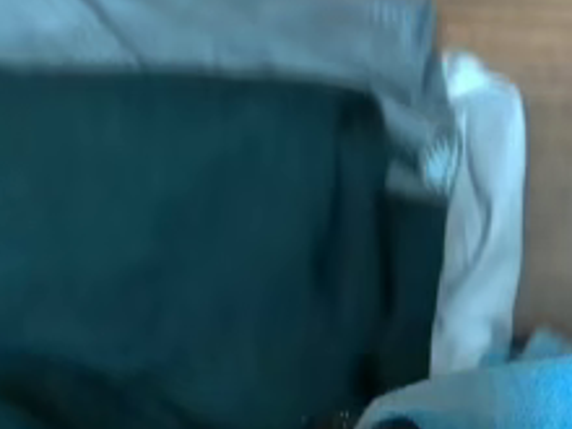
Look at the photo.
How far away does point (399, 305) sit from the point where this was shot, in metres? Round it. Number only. 0.20
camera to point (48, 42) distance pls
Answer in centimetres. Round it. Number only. 26
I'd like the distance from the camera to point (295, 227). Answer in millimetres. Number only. 192
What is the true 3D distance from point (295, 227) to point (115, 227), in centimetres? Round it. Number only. 5
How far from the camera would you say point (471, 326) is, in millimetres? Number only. 272
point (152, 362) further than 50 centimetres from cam No
